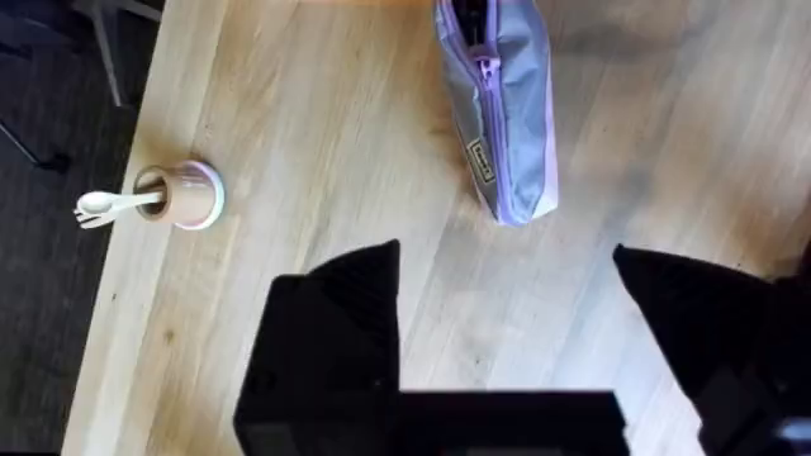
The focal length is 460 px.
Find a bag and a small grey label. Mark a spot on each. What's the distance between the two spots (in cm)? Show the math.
Bag: at (491, 31), depth ≈ 34.8 cm
Small grey label: at (477, 152), depth ≈ 38.4 cm
Gap across the image ≈ 8.5 cm
Depth gap = 38.4 − 34.8 = 3.6 cm
Total distance = √(gap across the image² + depth gap²) = √(8.5² + 3.6²) = 9.2 cm
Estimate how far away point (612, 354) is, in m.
0.420
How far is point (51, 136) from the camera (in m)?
1.576
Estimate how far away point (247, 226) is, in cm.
53.1
